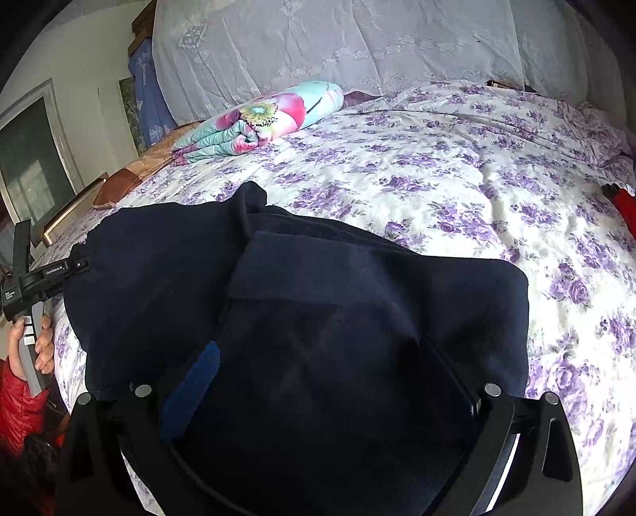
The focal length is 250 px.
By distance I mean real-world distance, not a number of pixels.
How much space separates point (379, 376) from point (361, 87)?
2.756ft

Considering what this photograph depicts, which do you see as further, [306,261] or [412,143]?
[412,143]

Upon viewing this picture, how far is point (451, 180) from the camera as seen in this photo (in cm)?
24.6

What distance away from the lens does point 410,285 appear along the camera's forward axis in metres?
0.120

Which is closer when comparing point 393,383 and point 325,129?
point 393,383

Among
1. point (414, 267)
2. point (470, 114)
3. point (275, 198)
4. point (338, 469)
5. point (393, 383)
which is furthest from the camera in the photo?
point (470, 114)

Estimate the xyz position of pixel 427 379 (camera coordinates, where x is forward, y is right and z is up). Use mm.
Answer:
(93, 47, -48)

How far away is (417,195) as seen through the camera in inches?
8.91

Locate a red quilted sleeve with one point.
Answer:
[20, 401]

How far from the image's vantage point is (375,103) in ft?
1.915

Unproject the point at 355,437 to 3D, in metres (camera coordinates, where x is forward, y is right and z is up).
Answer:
(0.086, 0.015, -0.071)

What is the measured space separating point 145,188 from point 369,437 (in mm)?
733

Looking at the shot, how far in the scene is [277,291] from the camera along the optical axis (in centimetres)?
12.6

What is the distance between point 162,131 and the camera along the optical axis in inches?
42.87

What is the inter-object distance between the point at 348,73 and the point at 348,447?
0.886m

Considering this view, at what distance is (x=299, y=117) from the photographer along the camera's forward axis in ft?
1.699

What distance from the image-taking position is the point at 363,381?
4.03 inches

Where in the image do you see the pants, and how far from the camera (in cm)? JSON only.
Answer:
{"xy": [318, 318], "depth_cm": 11.9}
